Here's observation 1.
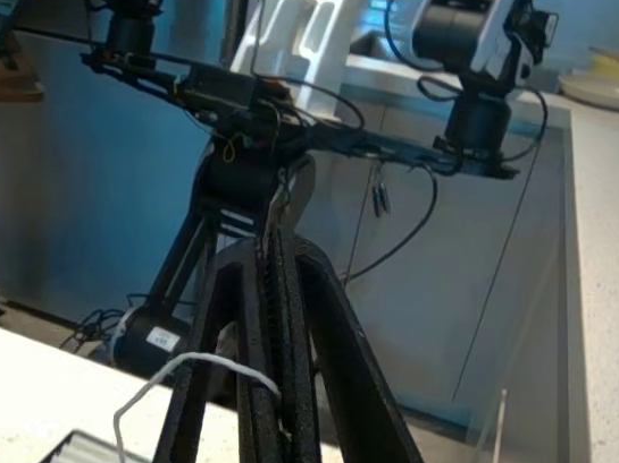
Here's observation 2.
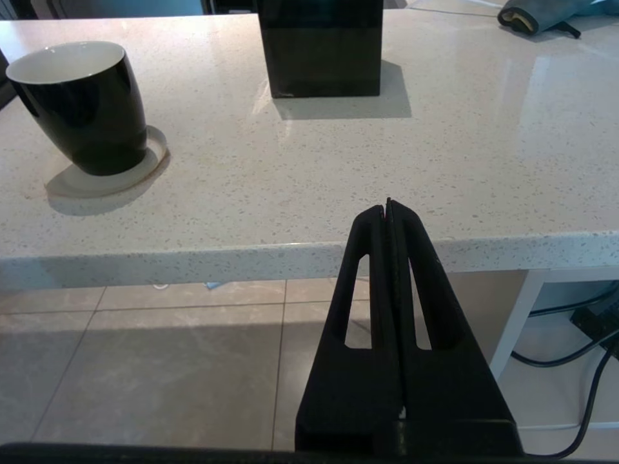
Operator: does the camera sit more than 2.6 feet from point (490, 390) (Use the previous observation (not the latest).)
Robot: yes
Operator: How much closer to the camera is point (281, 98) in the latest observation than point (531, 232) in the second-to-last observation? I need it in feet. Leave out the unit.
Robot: 3.3
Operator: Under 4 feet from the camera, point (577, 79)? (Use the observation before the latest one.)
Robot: no
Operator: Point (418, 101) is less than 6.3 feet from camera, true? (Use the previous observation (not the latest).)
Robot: yes
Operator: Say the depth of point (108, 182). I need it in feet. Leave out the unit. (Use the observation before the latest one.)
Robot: 5.3
